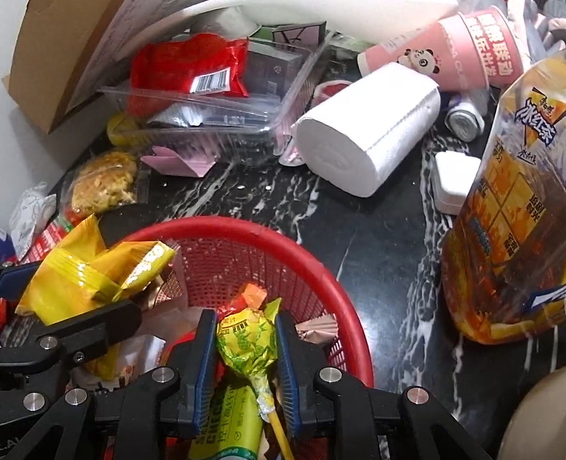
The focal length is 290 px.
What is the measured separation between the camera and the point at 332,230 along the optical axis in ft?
0.691

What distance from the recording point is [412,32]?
0.228 m

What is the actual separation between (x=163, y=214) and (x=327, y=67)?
27.9cm

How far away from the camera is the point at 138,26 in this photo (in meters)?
0.216

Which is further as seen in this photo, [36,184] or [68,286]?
[36,184]

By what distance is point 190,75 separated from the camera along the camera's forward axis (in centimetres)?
25.7

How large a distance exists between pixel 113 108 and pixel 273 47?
0.324m

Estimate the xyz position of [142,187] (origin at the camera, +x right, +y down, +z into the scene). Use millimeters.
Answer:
(-141, -44, 268)

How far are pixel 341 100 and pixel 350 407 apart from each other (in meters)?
0.207

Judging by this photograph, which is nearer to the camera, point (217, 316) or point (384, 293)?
point (217, 316)

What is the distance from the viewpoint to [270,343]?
0.338 feet

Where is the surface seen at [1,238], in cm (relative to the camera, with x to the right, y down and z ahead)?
(-33.9, 0.5, 22.9)

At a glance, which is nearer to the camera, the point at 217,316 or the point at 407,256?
the point at 217,316

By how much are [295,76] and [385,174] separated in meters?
0.135

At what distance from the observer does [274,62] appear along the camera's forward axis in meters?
0.251

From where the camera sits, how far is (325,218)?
0.218 meters

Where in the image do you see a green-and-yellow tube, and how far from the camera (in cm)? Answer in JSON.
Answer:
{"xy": [224, 454], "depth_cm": 8.6}

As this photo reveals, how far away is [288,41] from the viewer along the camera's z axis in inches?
12.18
